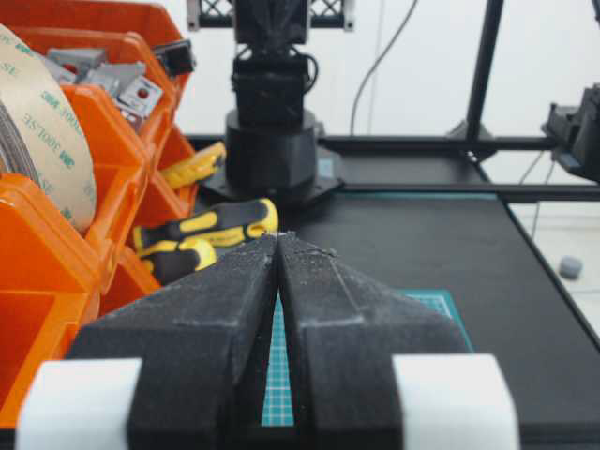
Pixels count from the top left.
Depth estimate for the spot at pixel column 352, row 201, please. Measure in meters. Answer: 0.784 m.
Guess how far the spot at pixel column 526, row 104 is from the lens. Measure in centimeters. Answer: 212.9 cm.
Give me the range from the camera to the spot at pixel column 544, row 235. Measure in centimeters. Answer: 211.4 cm.
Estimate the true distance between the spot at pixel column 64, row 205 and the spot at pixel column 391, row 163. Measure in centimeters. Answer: 71.7 cm.
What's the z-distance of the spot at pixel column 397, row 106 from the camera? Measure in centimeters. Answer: 211.8 cm.
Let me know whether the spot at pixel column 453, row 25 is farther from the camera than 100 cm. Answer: Yep.
